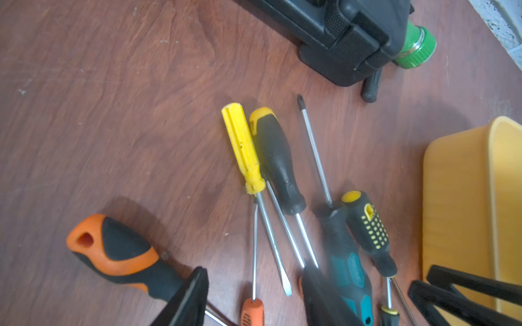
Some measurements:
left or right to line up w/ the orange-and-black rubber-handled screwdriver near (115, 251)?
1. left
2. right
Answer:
1.
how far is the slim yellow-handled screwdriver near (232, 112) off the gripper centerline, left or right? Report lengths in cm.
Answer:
left by 1.9 cm
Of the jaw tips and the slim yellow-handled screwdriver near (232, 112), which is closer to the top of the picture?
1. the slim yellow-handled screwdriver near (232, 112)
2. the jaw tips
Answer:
1.
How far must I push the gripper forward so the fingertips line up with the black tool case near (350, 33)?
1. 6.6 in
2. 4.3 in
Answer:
2.
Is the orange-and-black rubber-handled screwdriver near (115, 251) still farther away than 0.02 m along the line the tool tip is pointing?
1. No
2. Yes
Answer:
1.
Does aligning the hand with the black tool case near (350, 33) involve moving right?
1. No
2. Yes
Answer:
2.
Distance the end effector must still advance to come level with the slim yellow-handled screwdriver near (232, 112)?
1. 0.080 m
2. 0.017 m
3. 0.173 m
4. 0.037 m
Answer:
1.
